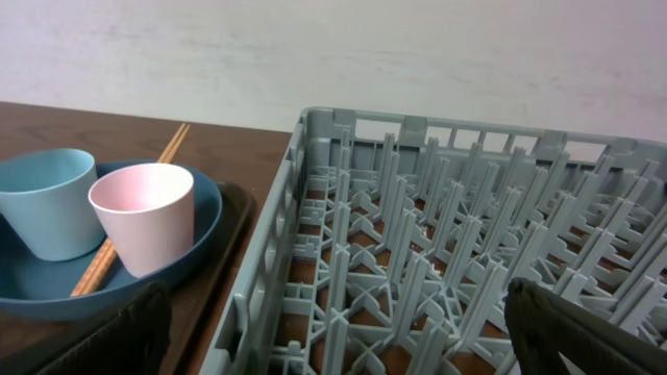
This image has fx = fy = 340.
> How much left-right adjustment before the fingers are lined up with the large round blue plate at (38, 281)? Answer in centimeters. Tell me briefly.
Looks like 25.1 centimeters to the left.
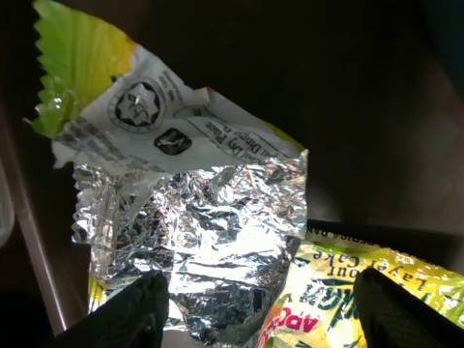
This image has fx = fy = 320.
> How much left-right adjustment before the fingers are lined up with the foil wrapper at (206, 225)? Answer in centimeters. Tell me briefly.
Looks like 1.5 centimeters to the left.
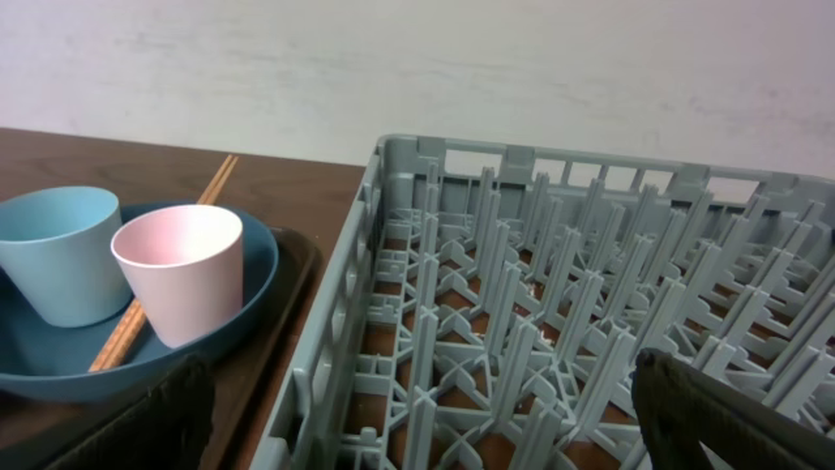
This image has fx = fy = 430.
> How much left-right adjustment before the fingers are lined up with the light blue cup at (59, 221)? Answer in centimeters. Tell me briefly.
Looks like 25.8 centimeters to the left.
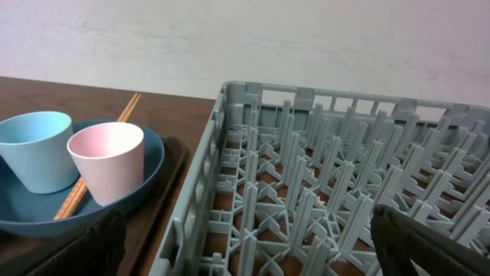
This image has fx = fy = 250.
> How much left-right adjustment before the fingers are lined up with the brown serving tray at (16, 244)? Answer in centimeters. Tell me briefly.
Looks like 23.2 centimeters to the left.
